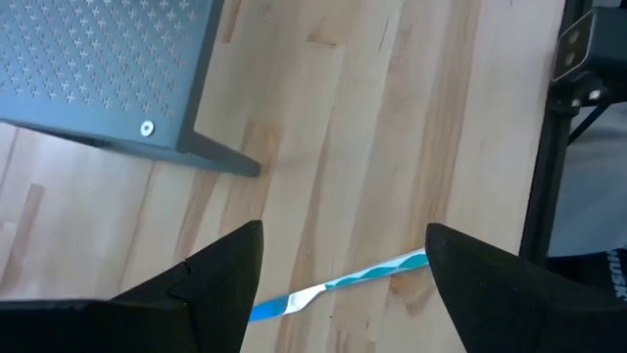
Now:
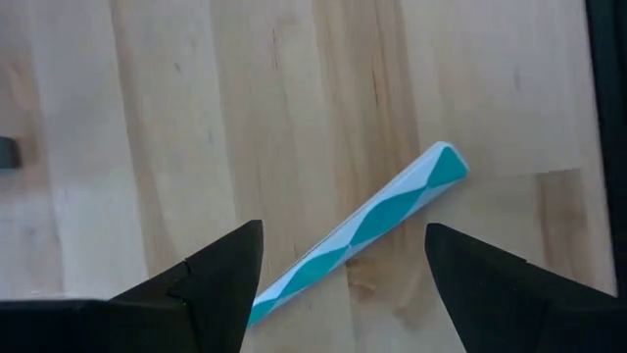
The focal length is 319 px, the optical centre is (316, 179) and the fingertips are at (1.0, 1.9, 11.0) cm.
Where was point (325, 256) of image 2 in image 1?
[385, 268]
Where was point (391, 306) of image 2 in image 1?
[405, 301]
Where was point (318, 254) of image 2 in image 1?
[382, 266]
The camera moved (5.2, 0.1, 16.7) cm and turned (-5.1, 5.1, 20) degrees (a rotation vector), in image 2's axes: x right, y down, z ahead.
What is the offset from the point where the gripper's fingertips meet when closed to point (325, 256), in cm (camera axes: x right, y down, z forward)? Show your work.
Same point in image 1: (385, 268)
Lens distortion: too large to triangulate
Estimated depth ≈ 12.4 cm
Right of the camera = (x − centre x) × depth ÷ focal length = (325 − 316) × 12.4 ÷ 319 = 0.3 cm
Down from the camera = (y − centre y) × depth ÷ focal length = (256 − 179) × 12.4 ÷ 319 = 3.0 cm
Offset = (right, down, depth) − fingertips = (0.3, 3.0, 12.4) − (1.0, 1.9, 11.0) = (-0.7, 1.1, 1.4) cm
Between the fingers? maybe
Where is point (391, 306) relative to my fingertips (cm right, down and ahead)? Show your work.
Same point in image 1: (405, 301)
Lens distortion: small
With the camera's turn undone = (405, 301) rotated by (5.1, -5.1, -20) degrees = (403, 237)
Shift in y = 237 − 306 = -69 px
Pixels from centre = 237 − 179 = 58 px
Depth = (focal length × move down − pixels from centre × move ahead) ÷ shift = (319 × 0.1 − 58 × 16.7) ÷ (-69) = (31.9 − 968.6) ÷ (-69) = -936.7 ÷ (-69) = 13.6 cm
Right of the camera = (x − centre x) × depth ÷ focal length = (391 − 316) × 13.6 ÷ 319 = 3.2 cm
Down from the camera = (y − centre y) × depth ÷ focal length = (306 − 179) × 13.6 ÷ 319 = 5.4 cm
Offset = (right, down, depth) − fingertips = (3.2, 5.4, 13.6) − (1.0, 1.9, 11.0) = (2.2, 3.5, 2.6) cm
Between the fingers? no
